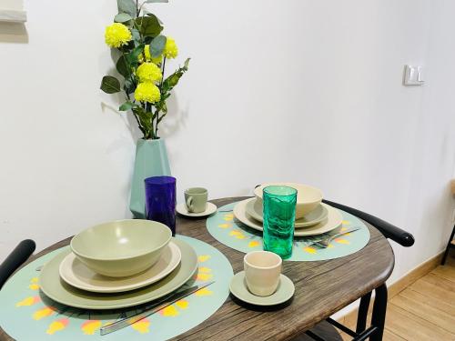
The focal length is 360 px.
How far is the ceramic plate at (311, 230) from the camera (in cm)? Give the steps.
Edge pixels: (233, 213), (342, 222)
True size ≈ 27.6 cm
Size in pixels = √((342 − 233)² + (222 − 213)²) = 109 px
Distance = focal length × true size ÷ size in pixels = 360 × 27.6 ÷ 109 = 91.2 cm
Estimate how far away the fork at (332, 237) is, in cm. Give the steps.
Edge pixels: (311, 246), (360, 228)
True size ≈ 12.2 cm
Size in pixels = √((360 − 311)² + (246 − 228)²) = 52 px
Distance = focal length × true size ÷ size in pixels = 360 × 12.2 ÷ 52 = 84.5 cm
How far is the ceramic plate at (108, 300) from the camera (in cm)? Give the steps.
Edge pixels: (38, 280), (197, 269)
True size ≈ 26.8 cm
Size in pixels = √((197 − 38)² + (280 − 269)²) = 159 px
Distance = focal length × true size ÷ size in pixels = 360 × 26.8 ÷ 159 = 60.7 cm
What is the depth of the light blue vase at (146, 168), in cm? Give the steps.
Edge pixels: (157, 138), (144, 218)
True size ≈ 21.3 cm
Size in pixels = √((157 − 144)² + (218 − 138)²) = 81 px
Distance = focal length × true size ÷ size in pixels = 360 × 21.3 ÷ 81 = 94.7 cm
